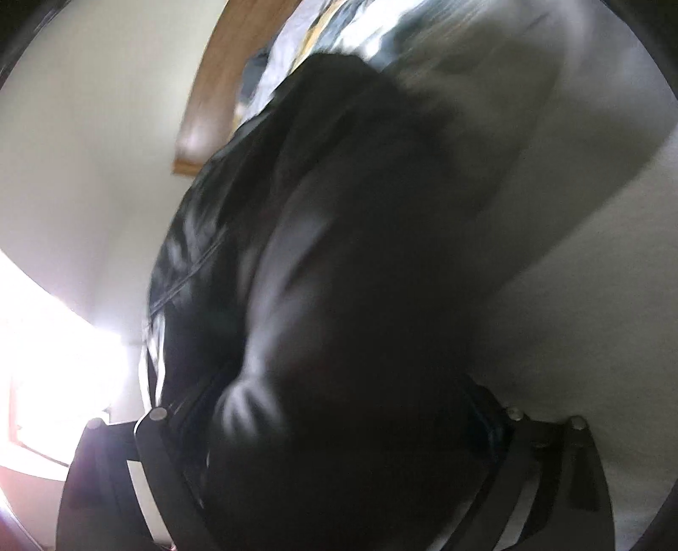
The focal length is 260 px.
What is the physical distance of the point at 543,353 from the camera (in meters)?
0.059

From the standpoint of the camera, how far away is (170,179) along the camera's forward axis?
1563mm

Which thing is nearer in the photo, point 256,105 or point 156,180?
point 256,105

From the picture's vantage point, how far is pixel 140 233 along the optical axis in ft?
5.156

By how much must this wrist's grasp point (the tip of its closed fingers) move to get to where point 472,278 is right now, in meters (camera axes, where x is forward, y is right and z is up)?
(-0.043, 0.049, 0.039)

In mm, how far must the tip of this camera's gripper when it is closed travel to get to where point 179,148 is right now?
1898

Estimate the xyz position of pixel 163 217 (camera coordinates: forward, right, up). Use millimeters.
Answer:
(1751, -1408, 561)

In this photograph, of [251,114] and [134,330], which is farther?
[134,330]

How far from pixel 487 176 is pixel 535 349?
6.7 centimetres

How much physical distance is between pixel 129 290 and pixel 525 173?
195.2 centimetres

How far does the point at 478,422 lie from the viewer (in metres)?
0.067

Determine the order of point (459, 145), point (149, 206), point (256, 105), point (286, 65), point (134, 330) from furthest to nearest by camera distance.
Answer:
1. point (149, 206)
2. point (134, 330)
3. point (256, 105)
4. point (286, 65)
5. point (459, 145)

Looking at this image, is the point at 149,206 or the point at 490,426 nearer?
the point at 490,426

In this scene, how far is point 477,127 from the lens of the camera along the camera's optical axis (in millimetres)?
87

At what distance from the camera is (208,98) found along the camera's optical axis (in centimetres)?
112.6

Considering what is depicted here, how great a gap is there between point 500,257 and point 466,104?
0.079 metres

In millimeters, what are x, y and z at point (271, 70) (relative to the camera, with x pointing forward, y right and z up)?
(852, -287, 976)

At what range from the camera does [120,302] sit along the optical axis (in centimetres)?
128.5

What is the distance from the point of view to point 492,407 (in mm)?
68

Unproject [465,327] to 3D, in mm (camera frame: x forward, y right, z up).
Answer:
(85, 47, -15)

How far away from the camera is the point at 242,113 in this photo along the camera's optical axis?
1176 millimetres

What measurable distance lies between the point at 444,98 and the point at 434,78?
0.023 meters

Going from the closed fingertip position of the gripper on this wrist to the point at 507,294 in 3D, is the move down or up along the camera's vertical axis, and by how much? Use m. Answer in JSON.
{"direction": "up", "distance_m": 0.033}

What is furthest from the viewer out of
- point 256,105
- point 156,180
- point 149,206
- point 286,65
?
point 149,206

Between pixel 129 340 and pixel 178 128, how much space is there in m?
1.404

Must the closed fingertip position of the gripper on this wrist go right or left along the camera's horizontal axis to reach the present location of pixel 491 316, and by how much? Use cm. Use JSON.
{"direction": "right", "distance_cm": 5.4}

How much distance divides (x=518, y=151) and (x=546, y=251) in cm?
4.0
